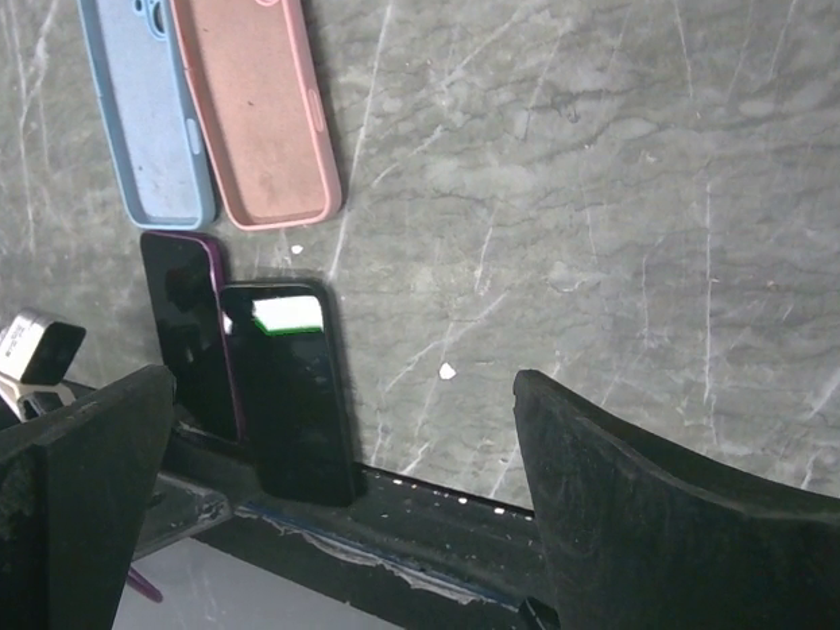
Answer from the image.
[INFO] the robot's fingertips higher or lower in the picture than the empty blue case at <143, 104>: lower
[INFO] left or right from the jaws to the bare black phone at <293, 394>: left
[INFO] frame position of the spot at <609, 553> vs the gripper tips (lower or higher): lower
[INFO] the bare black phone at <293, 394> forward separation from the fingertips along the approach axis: 104 mm
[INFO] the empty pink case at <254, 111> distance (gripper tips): 206 mm
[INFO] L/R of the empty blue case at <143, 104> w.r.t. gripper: left
